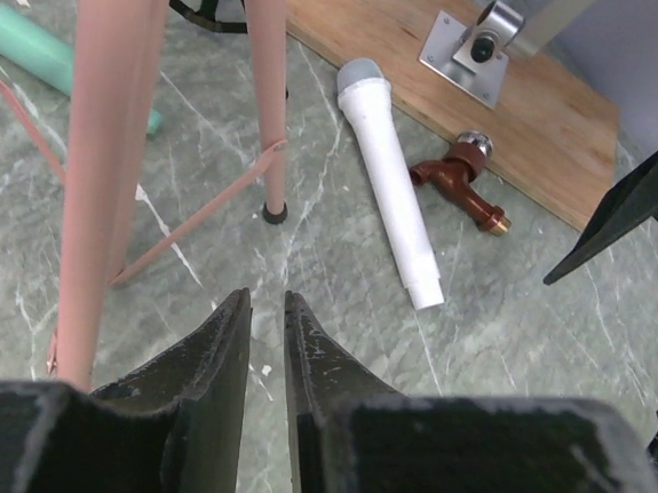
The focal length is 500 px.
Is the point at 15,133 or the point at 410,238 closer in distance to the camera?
the point at 15,133

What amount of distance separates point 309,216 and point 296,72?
0.154 metres

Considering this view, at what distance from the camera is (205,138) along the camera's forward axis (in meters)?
0.404

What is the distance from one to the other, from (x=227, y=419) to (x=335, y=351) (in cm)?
2.5

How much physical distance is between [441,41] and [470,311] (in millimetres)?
307

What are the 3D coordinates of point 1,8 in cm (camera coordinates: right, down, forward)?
(-23.7, -17.3, 33.5)

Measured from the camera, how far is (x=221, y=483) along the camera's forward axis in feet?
0.295

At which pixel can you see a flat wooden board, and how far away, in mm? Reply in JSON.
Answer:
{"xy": [490, 114], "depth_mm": 550}

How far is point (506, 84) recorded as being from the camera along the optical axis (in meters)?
0.583

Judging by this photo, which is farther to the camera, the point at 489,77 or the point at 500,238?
the point at 489,77

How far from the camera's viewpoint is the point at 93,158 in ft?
0.404

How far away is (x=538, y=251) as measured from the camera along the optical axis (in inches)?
20.40

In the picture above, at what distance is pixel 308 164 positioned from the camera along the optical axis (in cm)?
43.9

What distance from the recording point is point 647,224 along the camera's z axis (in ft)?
2.014

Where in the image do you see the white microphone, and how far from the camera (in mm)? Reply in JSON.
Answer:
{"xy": [394, 176], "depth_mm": 432}

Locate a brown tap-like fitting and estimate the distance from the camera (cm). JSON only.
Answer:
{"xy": [461, 184], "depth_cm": 47.7}

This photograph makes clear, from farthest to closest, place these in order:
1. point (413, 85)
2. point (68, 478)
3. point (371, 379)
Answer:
point (413, 85)
point (371, 379)
point (68, 478)

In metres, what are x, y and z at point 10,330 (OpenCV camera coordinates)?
(-0.200, 0.053, 0.293)

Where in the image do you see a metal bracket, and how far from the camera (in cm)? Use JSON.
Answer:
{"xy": [472, 39], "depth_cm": 53.3}

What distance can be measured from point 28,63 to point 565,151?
0.543m

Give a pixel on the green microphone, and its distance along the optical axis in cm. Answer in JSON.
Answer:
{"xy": [22, 34], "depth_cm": 33.6}

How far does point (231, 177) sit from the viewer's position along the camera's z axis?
401 millimetres
